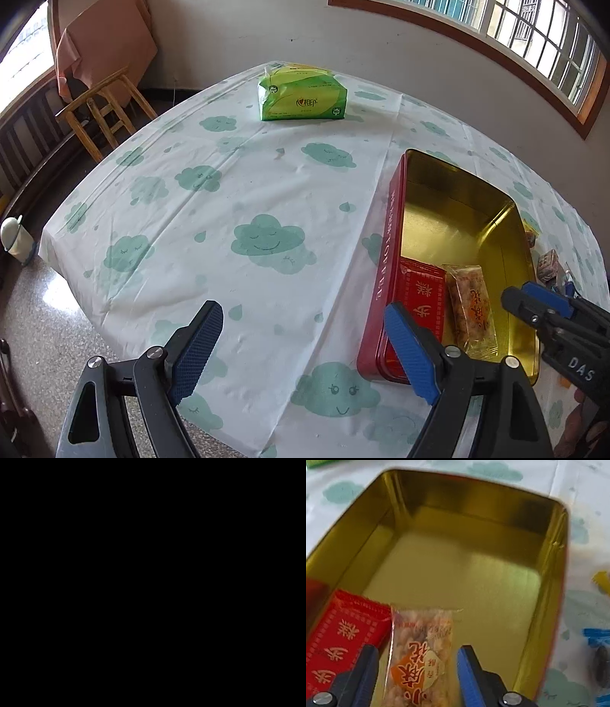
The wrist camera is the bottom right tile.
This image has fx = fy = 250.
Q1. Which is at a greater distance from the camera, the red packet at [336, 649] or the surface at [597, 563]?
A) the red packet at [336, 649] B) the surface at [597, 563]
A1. B

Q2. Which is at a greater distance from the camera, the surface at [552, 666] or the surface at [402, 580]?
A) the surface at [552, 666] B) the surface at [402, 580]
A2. B

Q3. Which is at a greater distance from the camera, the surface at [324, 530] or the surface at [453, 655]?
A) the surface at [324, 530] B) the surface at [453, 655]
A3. A

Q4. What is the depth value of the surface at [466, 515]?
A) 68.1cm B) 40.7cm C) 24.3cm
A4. C

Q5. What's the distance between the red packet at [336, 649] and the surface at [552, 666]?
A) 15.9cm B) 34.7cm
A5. A

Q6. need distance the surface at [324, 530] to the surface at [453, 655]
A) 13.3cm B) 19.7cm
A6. B

